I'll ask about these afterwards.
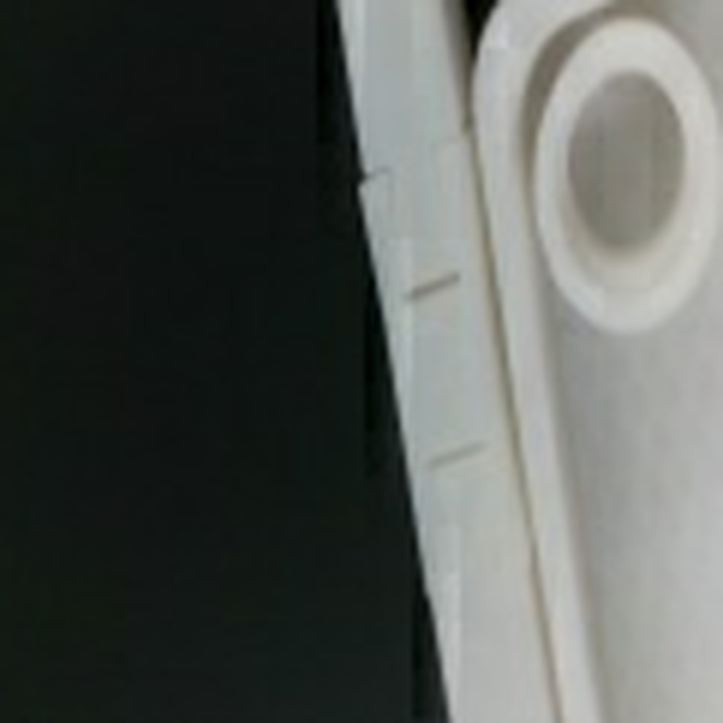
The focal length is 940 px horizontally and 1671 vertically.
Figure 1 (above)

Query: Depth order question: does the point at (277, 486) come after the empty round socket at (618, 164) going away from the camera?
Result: yes
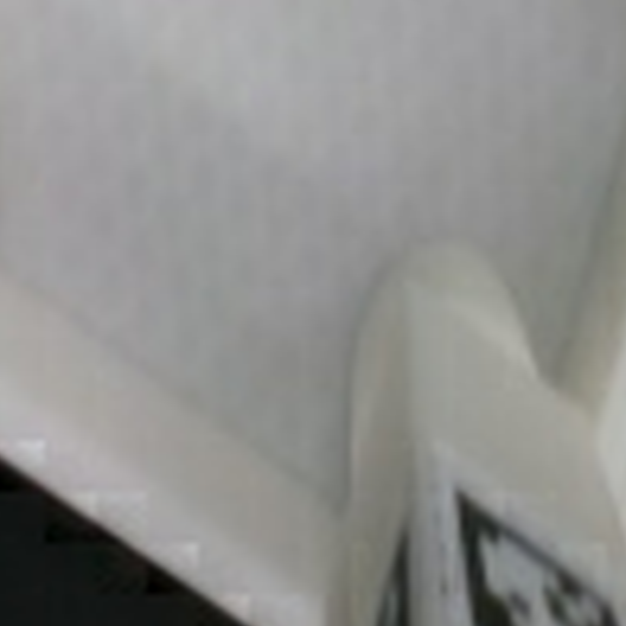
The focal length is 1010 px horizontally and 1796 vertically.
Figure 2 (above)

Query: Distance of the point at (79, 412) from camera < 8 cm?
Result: no
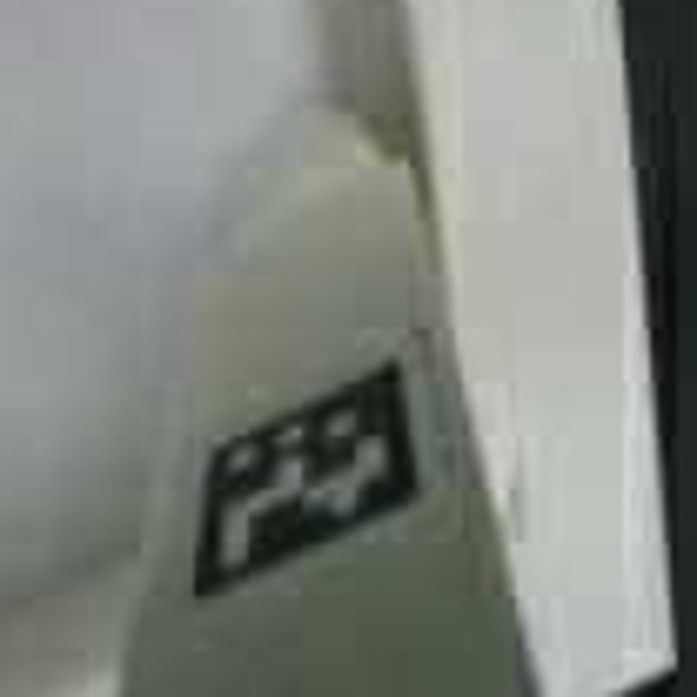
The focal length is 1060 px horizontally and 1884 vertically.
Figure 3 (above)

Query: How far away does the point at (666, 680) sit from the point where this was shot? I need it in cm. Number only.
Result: 20.5
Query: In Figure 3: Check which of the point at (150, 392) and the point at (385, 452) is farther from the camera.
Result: point at (150, 392)
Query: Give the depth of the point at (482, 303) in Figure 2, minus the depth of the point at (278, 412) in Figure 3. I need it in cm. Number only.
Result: 5.8
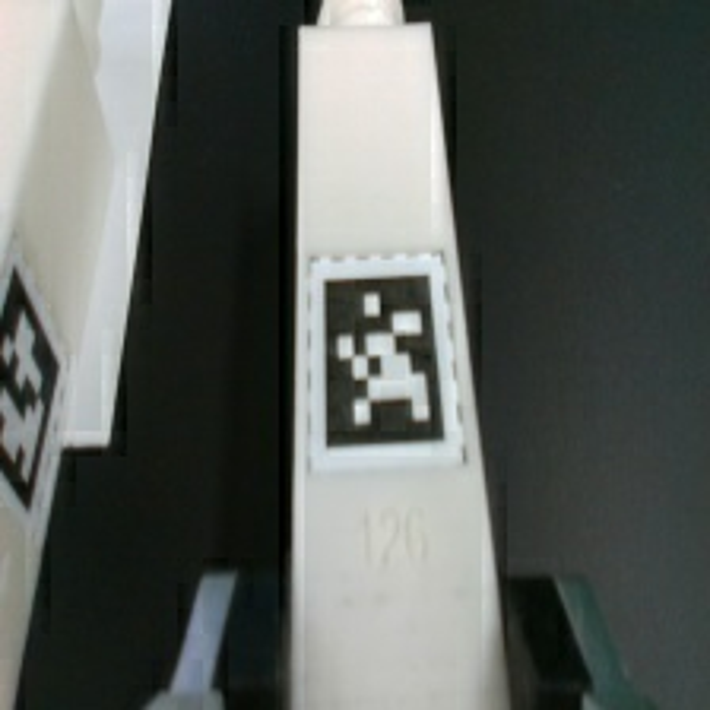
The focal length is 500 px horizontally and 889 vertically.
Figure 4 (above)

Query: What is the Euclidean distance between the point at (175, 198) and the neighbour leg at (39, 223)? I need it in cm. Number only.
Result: 3.8
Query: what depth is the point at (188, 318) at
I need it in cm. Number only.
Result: 12.3
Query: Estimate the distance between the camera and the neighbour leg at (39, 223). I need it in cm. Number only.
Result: 10.1
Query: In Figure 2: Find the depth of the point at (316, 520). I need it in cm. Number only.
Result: 18.1
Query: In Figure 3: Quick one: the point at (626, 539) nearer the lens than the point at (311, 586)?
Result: no
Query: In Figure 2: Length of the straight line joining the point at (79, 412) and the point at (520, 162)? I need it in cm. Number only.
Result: 7.8
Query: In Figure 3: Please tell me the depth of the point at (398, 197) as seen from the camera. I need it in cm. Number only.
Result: 14.5
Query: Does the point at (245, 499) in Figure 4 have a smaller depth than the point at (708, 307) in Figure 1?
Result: yes
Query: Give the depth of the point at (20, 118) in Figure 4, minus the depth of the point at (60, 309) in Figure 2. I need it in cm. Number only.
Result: -8.5
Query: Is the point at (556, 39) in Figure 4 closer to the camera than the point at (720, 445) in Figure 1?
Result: yes
